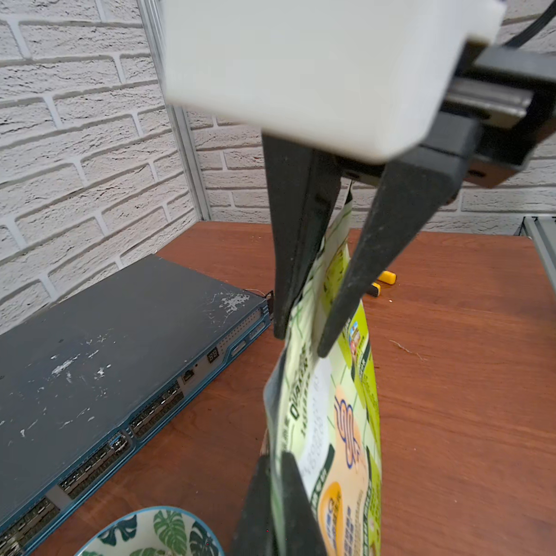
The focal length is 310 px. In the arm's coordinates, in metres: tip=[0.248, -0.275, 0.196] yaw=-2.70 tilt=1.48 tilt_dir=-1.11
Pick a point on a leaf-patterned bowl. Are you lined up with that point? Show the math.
Leaf-patterned bowl: pixel (156, 531)
Going straight down, the gripper lands at: (278, 463)
Gap right in the picture ≈ -0.112 m
Gap up in the picture ≈ 0.046 m (measured in the arm's xy plane; from this camera angle, the point appears below the landing spot)
Picture right, in the arm's axes = (cos(yaw), sin(yaw)) = (cos(-2.70), sin(-2.70)) = (-0.904, -0.427)
Picture up, in the arm's axes = (-sin(yaw), cos(yaw)) = (0.427, -0.904)
Move = gap right × picture right + gap up × picture up = -0.112 × (-0.904, -0.427) + 0.046 × (0.427, -0.904) = (0.121, 0.006) m
Goal = tip + move = (0.248, -0.275) + (0.121, 0.006) = (0.369, -0.269) m
Distance to move = √(0.121² + 0.006²) = 0.121 m
Lined up (within 0.02 m)? 0.121 ≥ 0.02, so no
